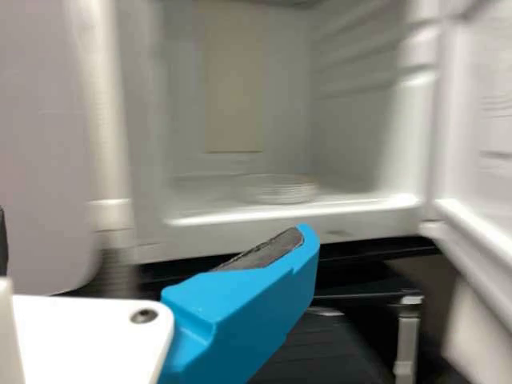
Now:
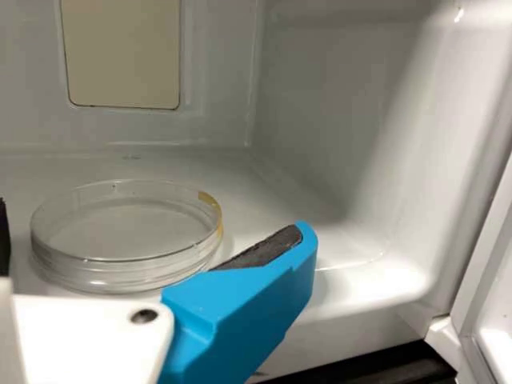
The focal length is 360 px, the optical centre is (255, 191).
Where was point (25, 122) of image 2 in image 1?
[176, 162]
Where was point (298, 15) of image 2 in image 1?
[329, 90]
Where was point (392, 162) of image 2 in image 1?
[391, 150]
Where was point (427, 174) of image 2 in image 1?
[407, 149]
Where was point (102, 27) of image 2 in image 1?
[220, 107]
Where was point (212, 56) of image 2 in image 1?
[279, 118]
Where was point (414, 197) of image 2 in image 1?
[403, 162]
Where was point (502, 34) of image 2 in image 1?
[425, 82]
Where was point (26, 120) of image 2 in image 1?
[177, 161]
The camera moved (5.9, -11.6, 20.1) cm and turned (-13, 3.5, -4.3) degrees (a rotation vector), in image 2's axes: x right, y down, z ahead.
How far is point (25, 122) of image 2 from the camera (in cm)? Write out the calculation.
Same point in image 1: (176, 162)
Lens distortion: small
Without the rotation = (176, 162) rotated by (13, -3.5, 4.3) degrees = (154, 68)
Parallax in x = 154 - 25 = 129 px
Pixels from centre = 154 - 255 = -101 px
Depth = (focal length * move right - pixels from centre * move ahead) / parallax = (360 * 5.9 - (-101) * 20.1) / 129 = (2124 - (-2030.1)) / 129 = 4154.1 / 129 = 32.2 cm
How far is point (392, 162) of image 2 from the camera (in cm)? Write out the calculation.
Same point in image 1: (391, 150)
Lens distortion: small
Without the rotation = (391, 150) rotated by (13, -3.5, 4.3) degrees = (378, 76)
Parallax in y = 76 - 162 = -86 px
Pixels from centre = 76 - 191 = -115 px
Depth = (focal length * move down - pixels from centre * move ahead) / parallax = (360 * (-11.6) - (-115) * 20.1) / (-86) = (-4176 - (-2311.5)) / (-86) = -1864.5 / (-86) = 21.7 cm
